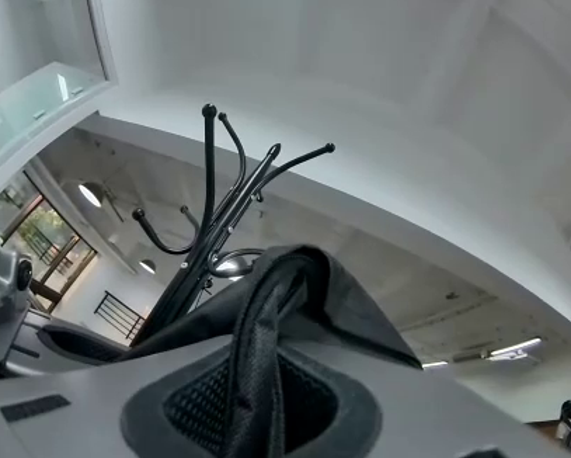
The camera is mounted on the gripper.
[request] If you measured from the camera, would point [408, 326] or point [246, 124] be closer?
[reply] point [246, 124]
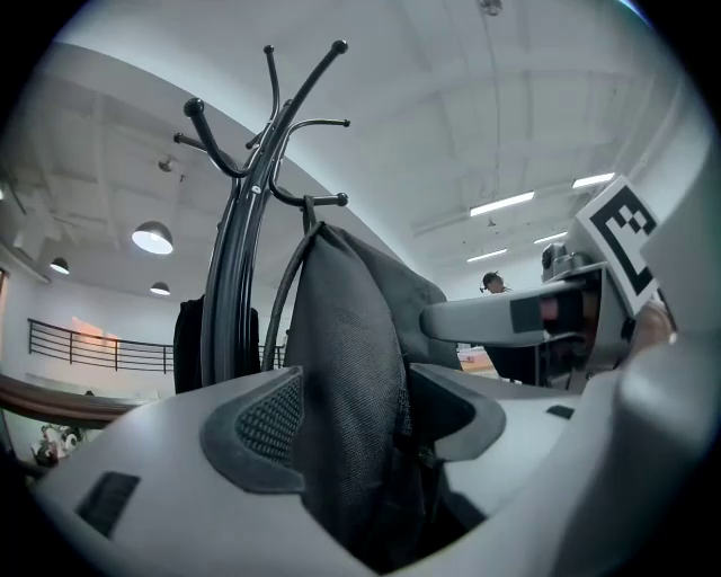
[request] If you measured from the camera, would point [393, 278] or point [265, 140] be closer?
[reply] point [393, 278]
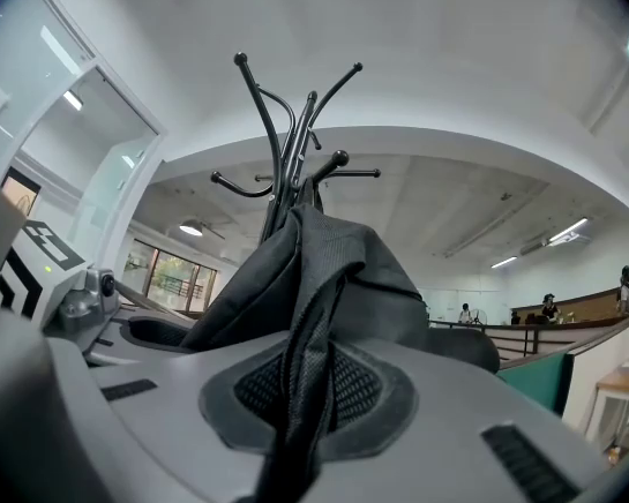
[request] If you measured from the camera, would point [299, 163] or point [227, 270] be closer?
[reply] point [299, 163]
